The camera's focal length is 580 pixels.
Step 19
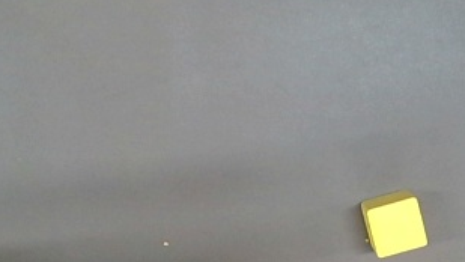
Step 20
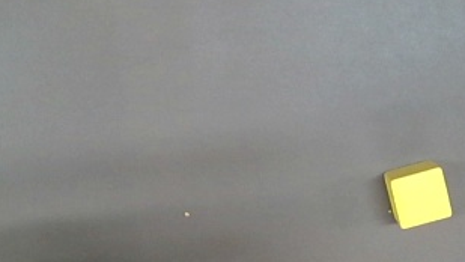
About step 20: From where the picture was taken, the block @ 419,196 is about 544mm away.
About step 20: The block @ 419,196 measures 55mm across.
